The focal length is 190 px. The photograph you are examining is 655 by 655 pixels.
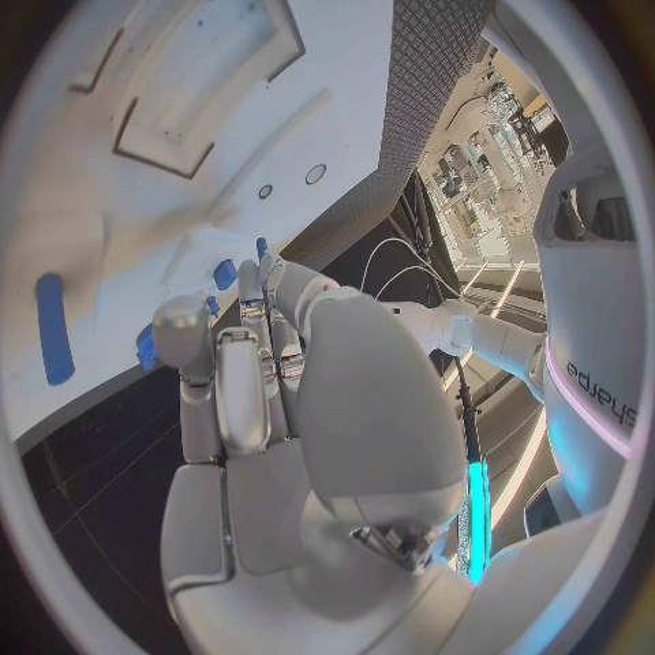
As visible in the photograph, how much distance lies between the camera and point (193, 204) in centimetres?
9.1

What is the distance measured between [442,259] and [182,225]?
162.2 centimetres

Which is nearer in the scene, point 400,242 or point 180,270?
point 180,270

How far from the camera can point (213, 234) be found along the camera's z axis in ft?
0.424

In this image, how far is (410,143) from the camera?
0.636ft

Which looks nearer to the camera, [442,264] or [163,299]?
[163,299]

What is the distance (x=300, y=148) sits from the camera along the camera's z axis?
0.360 feet

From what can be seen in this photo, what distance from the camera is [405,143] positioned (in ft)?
0.621

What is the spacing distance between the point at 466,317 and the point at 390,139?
388 mm

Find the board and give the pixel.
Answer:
(82, 205)

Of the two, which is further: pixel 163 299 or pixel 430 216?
pixel 430 216

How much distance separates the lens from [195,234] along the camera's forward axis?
114 millimetres

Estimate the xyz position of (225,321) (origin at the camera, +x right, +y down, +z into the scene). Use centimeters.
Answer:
(-21.1, -0.9, 37.6)

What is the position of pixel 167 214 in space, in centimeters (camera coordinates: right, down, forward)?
(-9.4, -5.5, 8.1)

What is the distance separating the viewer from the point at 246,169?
0.098 m

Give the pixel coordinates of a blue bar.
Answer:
(53, 348)

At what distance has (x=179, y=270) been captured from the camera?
0.131 metres

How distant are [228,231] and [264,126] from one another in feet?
0.269

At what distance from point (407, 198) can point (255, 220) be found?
752 millimetres
